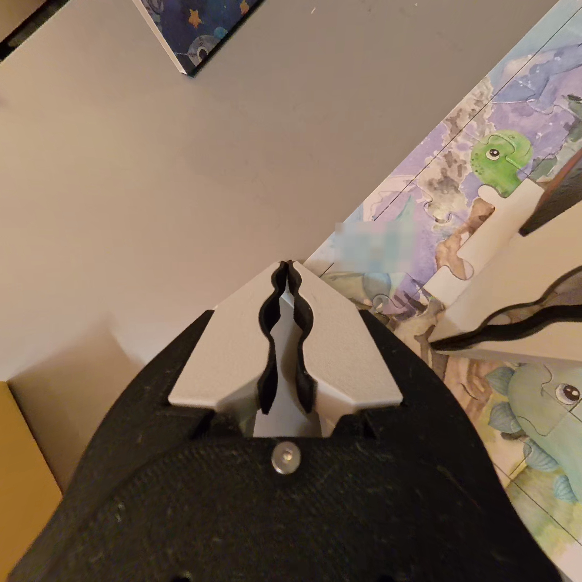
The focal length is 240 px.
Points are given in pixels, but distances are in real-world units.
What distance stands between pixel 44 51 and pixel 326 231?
0.27 meters

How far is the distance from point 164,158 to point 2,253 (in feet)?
0.45

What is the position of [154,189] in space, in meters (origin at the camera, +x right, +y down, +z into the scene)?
(-0.095, -0.070, 0.169)

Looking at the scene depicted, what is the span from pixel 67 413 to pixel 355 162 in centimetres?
24.3

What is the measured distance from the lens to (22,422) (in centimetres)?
15.3

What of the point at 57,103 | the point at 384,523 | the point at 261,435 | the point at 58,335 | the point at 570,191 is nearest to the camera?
the point at 384,523

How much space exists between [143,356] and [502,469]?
211 millimetres

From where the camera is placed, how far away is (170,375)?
2.80 inches

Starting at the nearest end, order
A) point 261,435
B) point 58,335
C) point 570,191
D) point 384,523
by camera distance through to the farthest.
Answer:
point 384,523, point 570,191, point 261,435, point 58,335

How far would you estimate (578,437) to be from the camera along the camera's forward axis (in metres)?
0.12

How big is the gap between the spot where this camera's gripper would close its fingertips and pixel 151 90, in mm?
171

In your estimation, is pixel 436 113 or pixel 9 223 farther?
pixel 9 223

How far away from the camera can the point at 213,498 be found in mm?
45

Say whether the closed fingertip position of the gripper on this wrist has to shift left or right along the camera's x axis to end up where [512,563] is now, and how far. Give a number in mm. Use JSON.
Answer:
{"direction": "right", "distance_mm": 35}

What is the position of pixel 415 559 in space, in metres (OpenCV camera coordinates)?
(0.020, 0.042, 0.038)

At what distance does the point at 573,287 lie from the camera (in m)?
0.12

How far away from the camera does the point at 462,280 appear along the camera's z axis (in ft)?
0.46

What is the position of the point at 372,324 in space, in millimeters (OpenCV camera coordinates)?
(30, 12, 91)

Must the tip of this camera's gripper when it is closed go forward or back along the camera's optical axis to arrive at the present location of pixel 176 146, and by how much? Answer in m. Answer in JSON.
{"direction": "forward", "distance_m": 0.020}

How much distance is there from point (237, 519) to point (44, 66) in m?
0.32

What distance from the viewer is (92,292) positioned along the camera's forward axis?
164 millimetres

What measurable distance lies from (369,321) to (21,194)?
0.26 meters

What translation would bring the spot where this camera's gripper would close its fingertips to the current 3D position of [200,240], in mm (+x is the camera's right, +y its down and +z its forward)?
(-60, -19, 8)

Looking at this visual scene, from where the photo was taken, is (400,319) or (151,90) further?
(151,90)

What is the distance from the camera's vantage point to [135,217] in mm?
168

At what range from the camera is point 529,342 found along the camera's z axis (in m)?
0.10

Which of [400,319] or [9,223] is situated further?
[9,223]
